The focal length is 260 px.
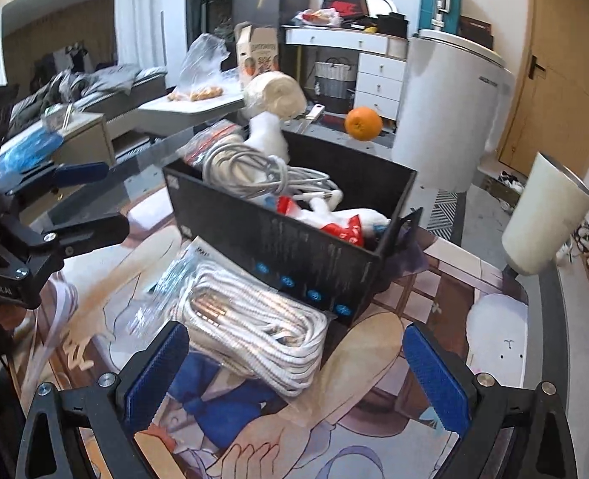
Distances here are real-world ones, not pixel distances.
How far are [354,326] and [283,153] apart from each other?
0.162 meters

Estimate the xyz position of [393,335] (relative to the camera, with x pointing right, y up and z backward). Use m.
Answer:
(0.074, -0.071, -0.175)

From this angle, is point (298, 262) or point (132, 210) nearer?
point (298, 262)

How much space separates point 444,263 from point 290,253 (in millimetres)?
166

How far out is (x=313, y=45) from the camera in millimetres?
1712

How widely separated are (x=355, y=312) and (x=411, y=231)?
0.227 ft

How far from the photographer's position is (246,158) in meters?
0.195

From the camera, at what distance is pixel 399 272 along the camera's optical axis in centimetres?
22.1

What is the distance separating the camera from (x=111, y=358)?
0.146m

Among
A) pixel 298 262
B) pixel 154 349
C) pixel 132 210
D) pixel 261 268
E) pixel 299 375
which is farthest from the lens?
pixel 132 210

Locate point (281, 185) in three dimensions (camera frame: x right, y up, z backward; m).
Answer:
(-0.010, 0.043, -0.203)

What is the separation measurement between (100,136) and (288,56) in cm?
194.8

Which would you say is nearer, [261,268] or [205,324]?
[205,324]

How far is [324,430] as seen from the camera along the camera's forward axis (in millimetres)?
127

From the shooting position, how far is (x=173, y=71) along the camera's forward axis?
2514mm

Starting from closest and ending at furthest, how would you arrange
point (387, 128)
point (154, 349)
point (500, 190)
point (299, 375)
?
point (154, 349), point (299, 375), point (500, 190), point (387, 128)

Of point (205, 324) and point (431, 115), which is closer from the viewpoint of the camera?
point (205, 324)

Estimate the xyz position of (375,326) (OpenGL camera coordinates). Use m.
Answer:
(0.061, -0.065, -0.181)

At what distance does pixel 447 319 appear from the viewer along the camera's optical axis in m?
0.185

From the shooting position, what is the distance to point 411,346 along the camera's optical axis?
96mm

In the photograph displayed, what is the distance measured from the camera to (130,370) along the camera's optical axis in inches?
2.59

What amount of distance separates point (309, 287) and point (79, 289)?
21.9cm
